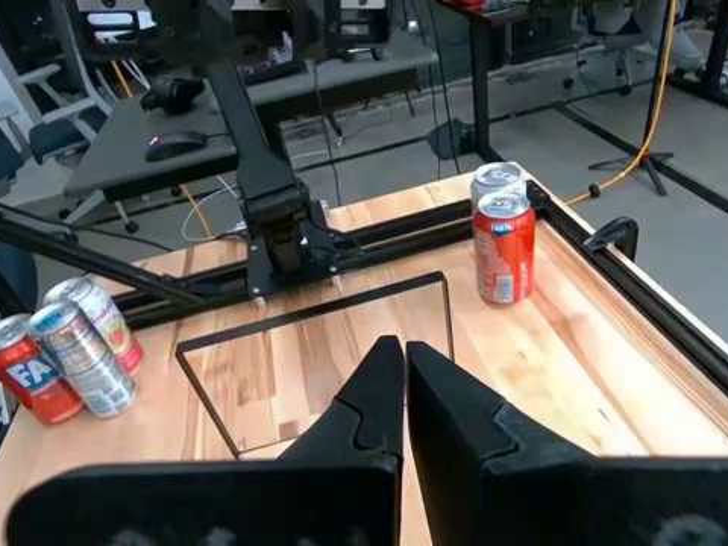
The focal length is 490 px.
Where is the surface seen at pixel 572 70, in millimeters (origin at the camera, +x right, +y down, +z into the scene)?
(1466, -1424, 3419)

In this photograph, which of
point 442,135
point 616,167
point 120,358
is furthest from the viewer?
point 442,135

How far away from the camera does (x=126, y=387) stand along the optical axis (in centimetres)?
55.6

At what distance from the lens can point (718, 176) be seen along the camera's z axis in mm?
2217

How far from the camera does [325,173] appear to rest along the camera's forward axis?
9.565ft

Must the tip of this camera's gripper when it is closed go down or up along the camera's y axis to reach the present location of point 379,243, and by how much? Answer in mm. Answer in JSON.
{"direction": "up", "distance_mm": 61}

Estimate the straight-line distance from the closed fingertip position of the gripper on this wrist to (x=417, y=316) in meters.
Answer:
0.492

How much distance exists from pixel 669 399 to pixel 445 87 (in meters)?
3.210

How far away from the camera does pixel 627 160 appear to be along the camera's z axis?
2463mm

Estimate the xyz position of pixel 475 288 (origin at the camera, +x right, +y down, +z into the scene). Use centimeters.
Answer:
(14.0, 2.0, 61.5)

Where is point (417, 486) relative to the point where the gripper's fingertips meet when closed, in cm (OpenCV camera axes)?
(3.2, 15.2, 28.2)

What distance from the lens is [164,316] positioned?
0.672 meters

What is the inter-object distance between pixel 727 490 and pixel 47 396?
0.630 metres

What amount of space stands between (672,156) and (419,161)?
4.227ft

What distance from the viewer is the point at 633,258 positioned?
2.041 ft

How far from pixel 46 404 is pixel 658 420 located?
0.620 m

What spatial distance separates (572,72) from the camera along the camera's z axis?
340.0 cm

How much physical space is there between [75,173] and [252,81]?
1.390 feet

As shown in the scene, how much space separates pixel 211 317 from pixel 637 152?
2.552 meters

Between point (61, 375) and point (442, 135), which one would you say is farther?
point (442, 135)

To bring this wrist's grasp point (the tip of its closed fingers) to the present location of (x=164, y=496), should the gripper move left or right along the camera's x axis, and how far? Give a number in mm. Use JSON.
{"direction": "left", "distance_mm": 25}

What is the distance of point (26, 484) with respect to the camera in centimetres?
50.0

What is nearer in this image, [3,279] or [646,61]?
[3,279]

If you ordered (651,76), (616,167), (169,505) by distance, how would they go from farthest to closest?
(651,76) > (616,167) > (169,505)

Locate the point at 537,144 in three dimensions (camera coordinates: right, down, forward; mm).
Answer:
(990, -731, 2785)

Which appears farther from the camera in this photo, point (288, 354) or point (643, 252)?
point (643, 252)

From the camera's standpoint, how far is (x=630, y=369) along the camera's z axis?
47.9 cm
